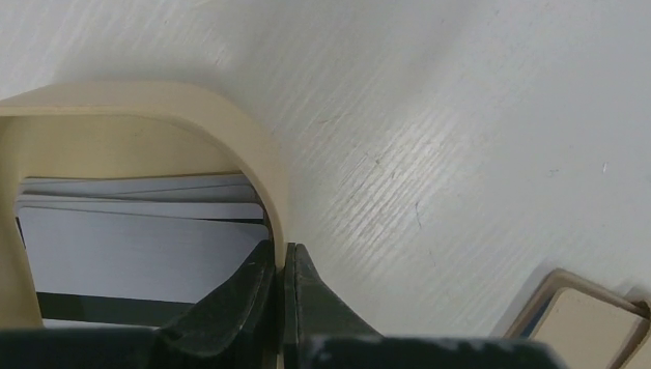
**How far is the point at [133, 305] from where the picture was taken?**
0.162 meters, roughly.

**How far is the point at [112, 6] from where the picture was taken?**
0.157 meters, roughly.

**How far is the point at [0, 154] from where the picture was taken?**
0.143 meters, roughly.

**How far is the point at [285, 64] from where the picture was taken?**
0.169 meters, roughly.

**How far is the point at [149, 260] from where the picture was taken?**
0.155 meters, roughly.

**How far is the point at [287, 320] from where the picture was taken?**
0.083 meters, roughly.

